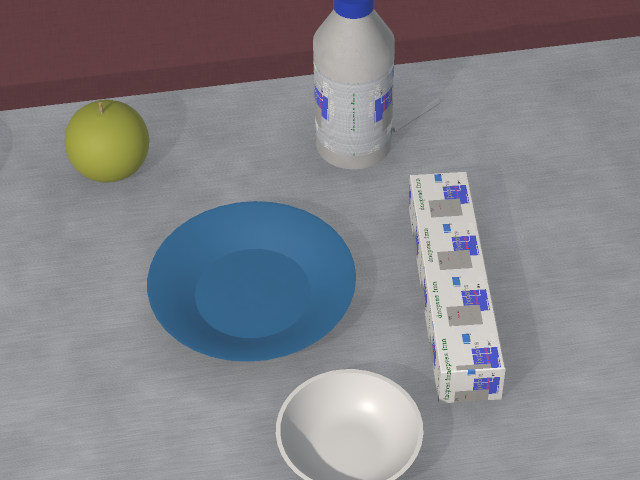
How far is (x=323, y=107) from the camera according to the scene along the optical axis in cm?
106.7

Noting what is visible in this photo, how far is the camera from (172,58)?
2457 millimetres

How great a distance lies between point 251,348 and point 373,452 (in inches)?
4.54

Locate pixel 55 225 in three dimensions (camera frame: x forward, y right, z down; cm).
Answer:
(106.8, -20.1, -1.1)

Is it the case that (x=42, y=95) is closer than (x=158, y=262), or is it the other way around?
(x=158, y=262)

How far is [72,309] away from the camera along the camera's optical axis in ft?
3.325

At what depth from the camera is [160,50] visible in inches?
97.32

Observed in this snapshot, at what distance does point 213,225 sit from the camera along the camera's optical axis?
1044 millimetres

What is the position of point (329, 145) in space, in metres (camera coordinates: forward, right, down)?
(1.092, 0.007, -0.073)

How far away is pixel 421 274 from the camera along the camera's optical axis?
101.0 centimetres

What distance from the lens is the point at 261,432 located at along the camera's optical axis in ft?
3.085

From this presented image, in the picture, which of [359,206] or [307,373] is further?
[359,206]

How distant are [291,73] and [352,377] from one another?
1.535 metres

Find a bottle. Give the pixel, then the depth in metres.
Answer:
(353, 85), 1.036 metres

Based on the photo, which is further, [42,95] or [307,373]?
[42,95]

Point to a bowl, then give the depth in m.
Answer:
[349,427], 0.937 m

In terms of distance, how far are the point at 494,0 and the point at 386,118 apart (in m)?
1.530

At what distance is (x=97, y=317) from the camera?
3.308 feet

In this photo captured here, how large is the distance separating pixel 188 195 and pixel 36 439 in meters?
0.239
